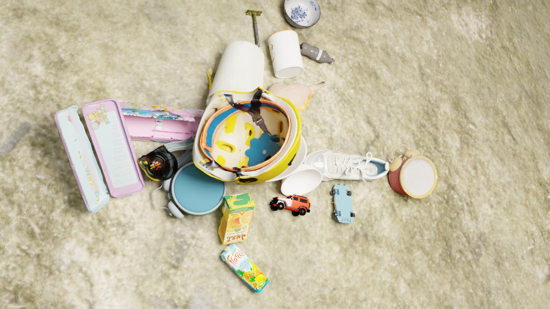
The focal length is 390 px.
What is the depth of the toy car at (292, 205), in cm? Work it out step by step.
Edges: (269, 205), (310, 205)
True span: about 10.1 cm
Span in pixels = 310 - 269 = 41 px
Distance = focal length * true span / span in pixels = 390 * 10.1 / 41 = 96.1 cm
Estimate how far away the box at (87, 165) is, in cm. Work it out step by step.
Edges: (68, 107), (102, 207)
True span: about 21.6 cm
Span in pixels = sqrt((102 - 68)^2 + (207 - 107)^2) = 106 px
Distance = focal length * true span / span in pixels = 390 * 21.6 / 106 = 79.5 cm
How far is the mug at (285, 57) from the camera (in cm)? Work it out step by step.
Edges: (281, 30), (290, 77)
True span: about 13.0 cm
Span in pixels = sqrt((290 - 281)^2 + (77 - 30)^2) = 48 px
Distance = focal length * true span / span in pixels = 390 * 13.0 / 48 = 105.6 cm
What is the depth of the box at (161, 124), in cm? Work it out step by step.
Edges: (120, 105), (202, 113)
True span: about 18.9 cm
Span in pixels = sqrt((202 - 120)^2 + (113 - 105)^2) = 82 px
Distance = focal length * true span / span in pixels = 390 * 18.9 / 82 = 89.9 cm
